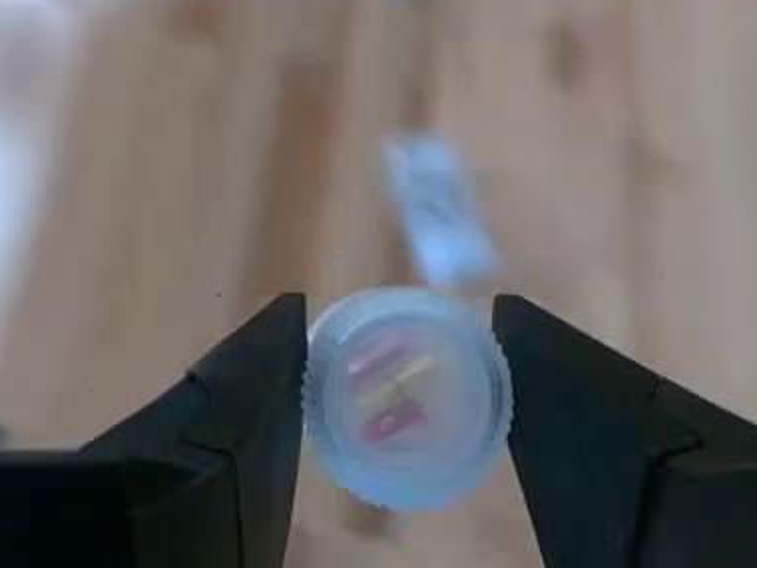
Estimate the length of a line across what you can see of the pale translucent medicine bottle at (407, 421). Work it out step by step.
Real span ≈ 3.2 cm
Edges: (407, 287), (407, 509)
Span in pixels = 509 − 287 = 222 px
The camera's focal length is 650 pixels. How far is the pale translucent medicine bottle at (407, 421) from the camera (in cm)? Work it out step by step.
Distance = focal length × real span ÷ span in pixels = 650 × 3.2 ÷ 222 = 9.4 cm
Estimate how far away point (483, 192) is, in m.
0.30
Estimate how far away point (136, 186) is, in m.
0.36
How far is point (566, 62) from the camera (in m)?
0.32
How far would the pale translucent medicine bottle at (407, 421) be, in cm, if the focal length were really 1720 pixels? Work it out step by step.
Distance = focal length × real span ÷ span in pixels = 1720 × 3.2 ÷ 222 = 24.8 cm
